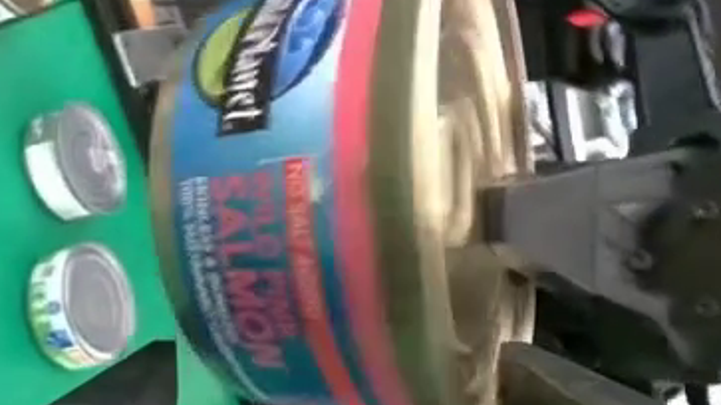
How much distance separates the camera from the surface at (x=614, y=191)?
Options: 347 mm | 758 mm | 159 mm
159 mm
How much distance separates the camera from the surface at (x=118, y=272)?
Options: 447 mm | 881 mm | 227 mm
447 mm
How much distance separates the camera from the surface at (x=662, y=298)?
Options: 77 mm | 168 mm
168 mm
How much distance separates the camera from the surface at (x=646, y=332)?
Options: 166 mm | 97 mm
166 mm
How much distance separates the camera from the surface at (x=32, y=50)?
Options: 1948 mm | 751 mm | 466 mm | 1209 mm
466 mm
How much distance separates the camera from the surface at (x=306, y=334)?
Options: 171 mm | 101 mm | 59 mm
101 mm
